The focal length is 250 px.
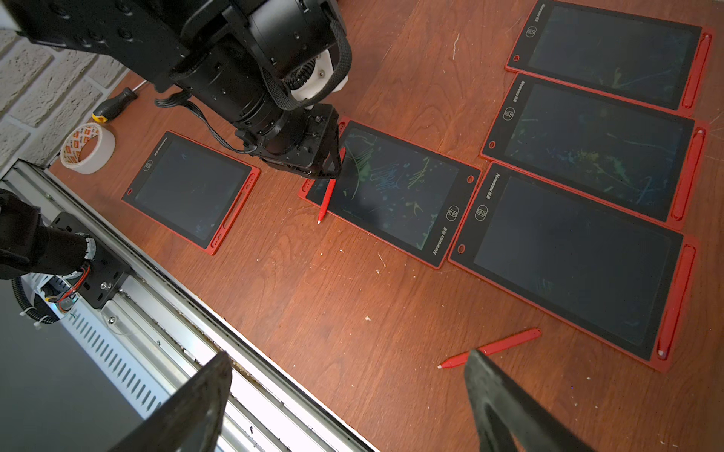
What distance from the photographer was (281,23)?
17.0 centimetres

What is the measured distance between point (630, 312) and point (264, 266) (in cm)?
42.9

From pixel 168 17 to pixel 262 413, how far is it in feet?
1.168

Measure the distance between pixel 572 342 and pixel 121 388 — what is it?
553 millimetres

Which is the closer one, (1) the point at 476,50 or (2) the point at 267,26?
(2) the point at 267,26

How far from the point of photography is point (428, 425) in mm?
272

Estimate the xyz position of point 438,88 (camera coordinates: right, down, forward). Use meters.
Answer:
(0.130, -0.191, 0.384)

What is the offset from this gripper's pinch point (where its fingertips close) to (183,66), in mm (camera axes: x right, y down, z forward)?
(-117, -152, 79)

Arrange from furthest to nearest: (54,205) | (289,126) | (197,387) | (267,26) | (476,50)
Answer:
(54,205) > (476,50) > (289,126) > (267,26) > (197,387)

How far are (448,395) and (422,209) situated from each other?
7.95 inches

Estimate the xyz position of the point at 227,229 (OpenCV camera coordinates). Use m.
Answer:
(-0.186, 0.008, 0.376)

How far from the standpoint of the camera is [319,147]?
258 mm

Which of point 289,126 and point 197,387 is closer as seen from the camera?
point 197,387

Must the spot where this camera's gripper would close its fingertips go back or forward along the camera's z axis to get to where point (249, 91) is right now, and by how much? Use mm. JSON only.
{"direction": "forward", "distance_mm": 109}

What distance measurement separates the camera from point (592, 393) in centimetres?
25.7

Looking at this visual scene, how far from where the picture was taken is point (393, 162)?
0.361 meters

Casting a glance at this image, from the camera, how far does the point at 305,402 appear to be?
299 millimetres

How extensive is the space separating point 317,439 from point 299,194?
0.927ft

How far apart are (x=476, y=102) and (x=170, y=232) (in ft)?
1.624

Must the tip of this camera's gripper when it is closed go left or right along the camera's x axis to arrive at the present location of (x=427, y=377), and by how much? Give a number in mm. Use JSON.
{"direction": "right", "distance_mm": 82}

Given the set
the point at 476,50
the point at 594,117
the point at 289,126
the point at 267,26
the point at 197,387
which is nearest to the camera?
the point at 197,387

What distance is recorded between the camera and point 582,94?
1.135ft

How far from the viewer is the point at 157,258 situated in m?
0.384

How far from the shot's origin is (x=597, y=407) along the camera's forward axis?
0.254 m

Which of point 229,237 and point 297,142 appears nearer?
point 297,142

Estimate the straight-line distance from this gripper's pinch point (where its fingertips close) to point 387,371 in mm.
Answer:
228

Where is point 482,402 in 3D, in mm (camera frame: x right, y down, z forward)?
(44, 57, 86)
